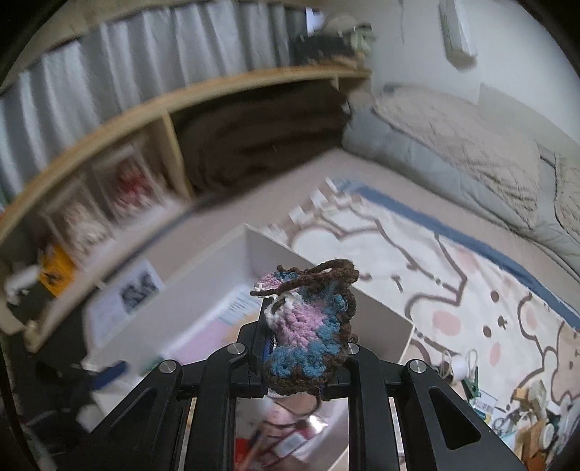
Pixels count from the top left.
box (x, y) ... (203, 286)
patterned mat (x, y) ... (452, 290)
